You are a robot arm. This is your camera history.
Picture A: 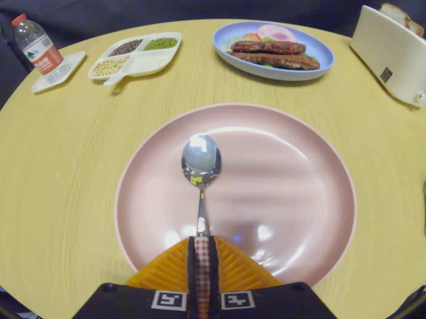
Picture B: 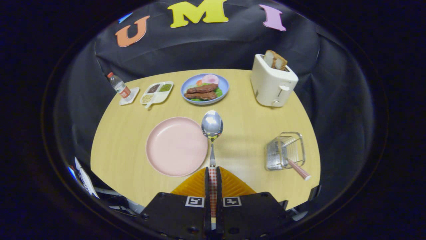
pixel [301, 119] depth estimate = 36.4 cm.
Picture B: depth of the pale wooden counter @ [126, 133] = 33.3 cm.
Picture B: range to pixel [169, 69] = 62.4 cm.
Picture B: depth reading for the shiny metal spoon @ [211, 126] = 16.1 cm.
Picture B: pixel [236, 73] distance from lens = 54.1 cm.
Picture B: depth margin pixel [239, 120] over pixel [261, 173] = 10.8 cm.
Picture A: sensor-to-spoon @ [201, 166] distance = 16.9 cm.
